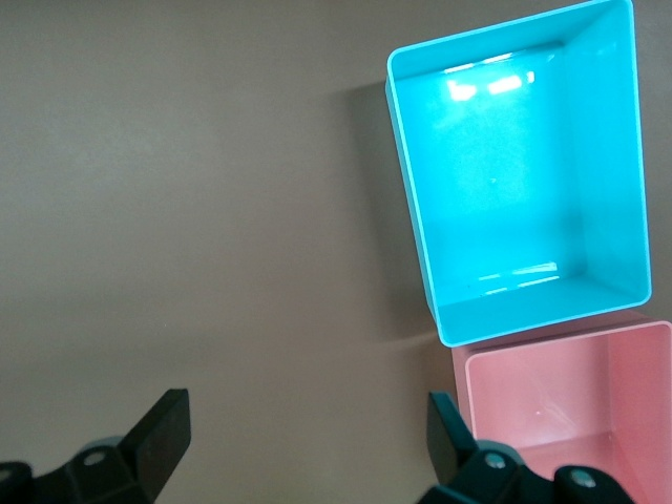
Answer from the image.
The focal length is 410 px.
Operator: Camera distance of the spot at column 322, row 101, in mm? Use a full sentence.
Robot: The camera sees the spot at column 322, row 101 at a depth of 491 millimetres.
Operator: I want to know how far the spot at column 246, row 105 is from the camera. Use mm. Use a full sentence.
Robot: The distance between the lens and the spot at column 246, row 105 is 490 millimetres.
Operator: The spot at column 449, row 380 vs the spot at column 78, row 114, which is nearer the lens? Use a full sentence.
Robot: Of the spot at column 449, row 380 and the spot at column 78, row 114, the camera is closer to the spot at column 78, row 114.
